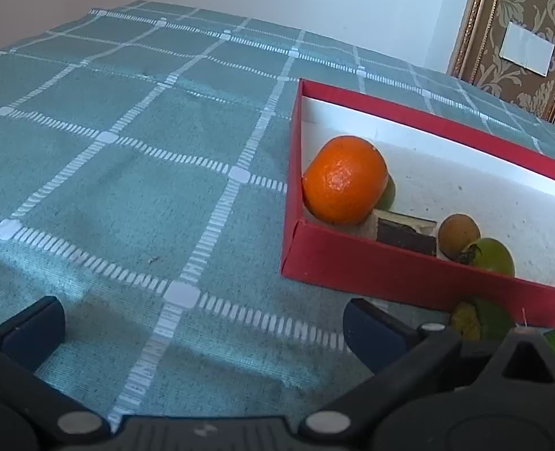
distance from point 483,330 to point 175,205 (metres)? 0.163
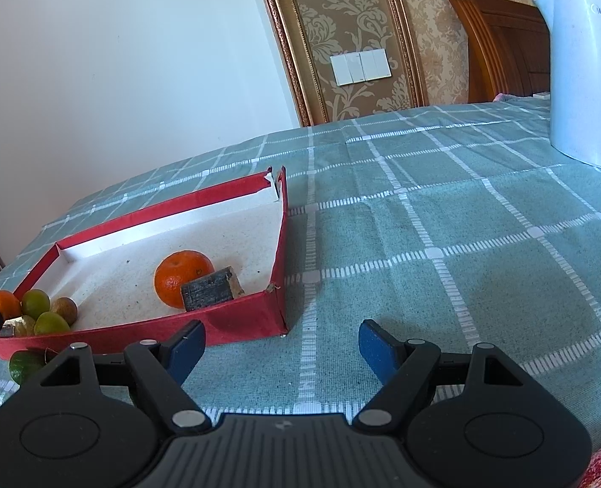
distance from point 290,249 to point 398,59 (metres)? 0.829
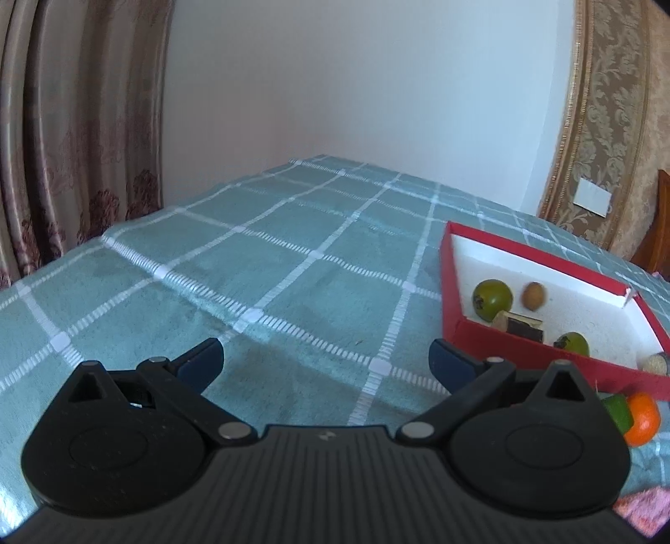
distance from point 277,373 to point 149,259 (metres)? 0.156
